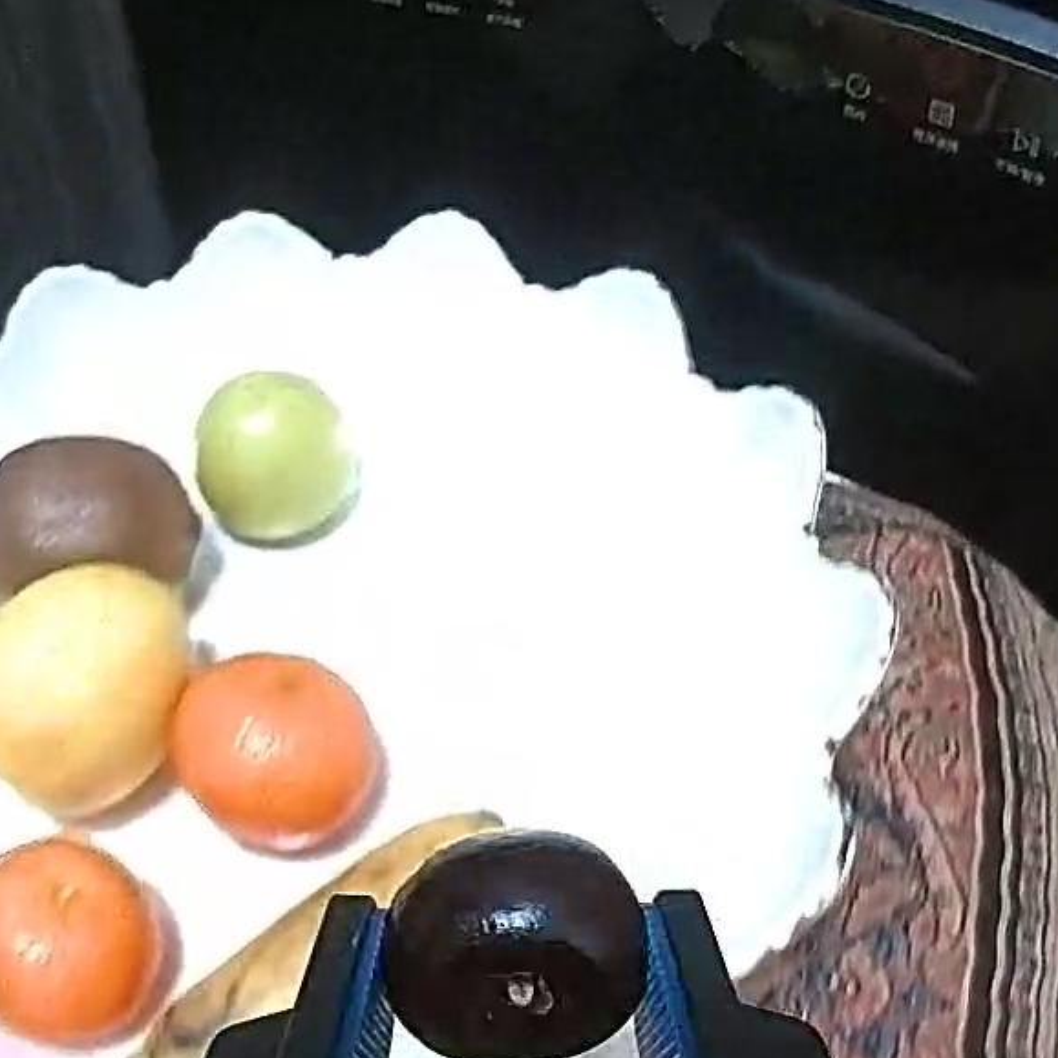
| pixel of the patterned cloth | (1007, 835) |
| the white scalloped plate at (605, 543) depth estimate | 30 cm |
